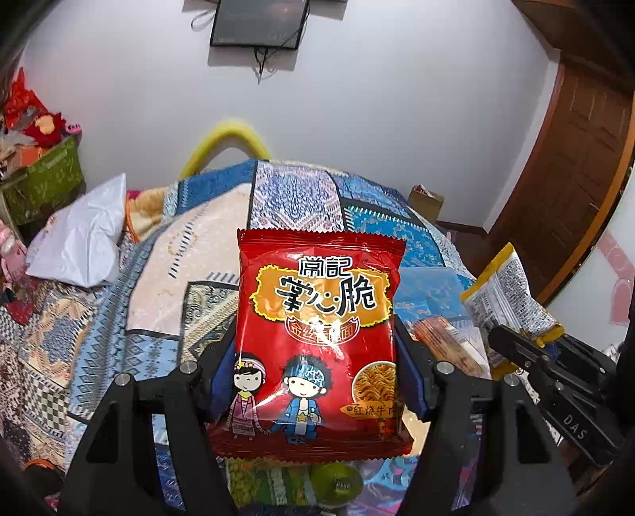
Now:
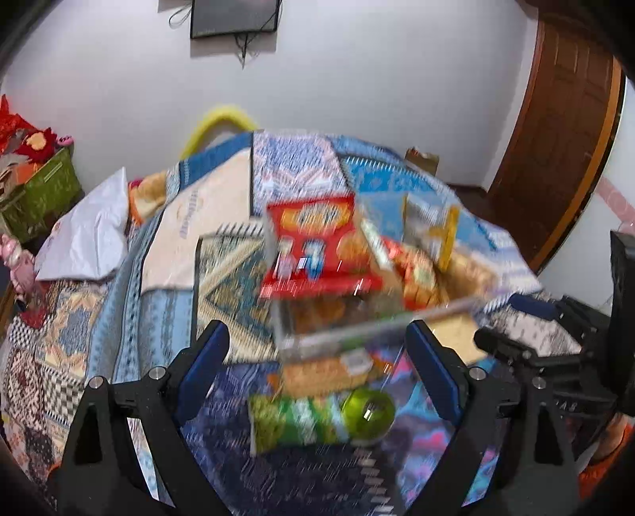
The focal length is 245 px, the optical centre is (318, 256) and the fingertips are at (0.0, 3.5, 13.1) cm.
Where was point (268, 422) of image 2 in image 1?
[244, 482]
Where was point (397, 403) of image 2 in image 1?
[364, 475]
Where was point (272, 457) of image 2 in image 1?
[245, 510]
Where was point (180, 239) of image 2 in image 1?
[169, 279]
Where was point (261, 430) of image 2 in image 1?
[237, 488]
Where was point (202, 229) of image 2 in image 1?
[192, 273]
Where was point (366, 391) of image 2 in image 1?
[336, 464]
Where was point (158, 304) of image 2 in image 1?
[142, 346]
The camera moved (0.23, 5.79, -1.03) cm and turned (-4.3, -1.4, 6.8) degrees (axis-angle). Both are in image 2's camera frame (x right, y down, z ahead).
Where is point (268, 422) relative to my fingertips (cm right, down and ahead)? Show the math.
Same point in image 1: (244, 482)
Lens distortion: too large to triangulate
Depth by eye ≈ 15.9 cm
Right of the camera ≈ -4.0 cm
Down from the camera ≈ 13.3 cm
Offset = (right, down, depth) - fingertips = (-4.0, 13.3, 15.9) - (0.0, 3.5, 13.1) = (-4.0, 9.8, 2.8) cm
If I closed now, would that point be between the fingertips? no
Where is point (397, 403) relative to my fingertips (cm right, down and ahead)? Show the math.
Same point in image 1: (364, 475)
Lens distortion: too large to triangulate
Depth by eye ≈ 18.7 cm
Right of the camera ≈ 7.2 cm
Down from the camera ≈ 13.6 cm
Offset = (right, down, depth) - fingertips = (7.2, 13.6, 18.7) - (0.0, 3.5, 13.1) = (7.2, 10.1, 5.6) cm
If I closed now, would that point be between the fingertips? no
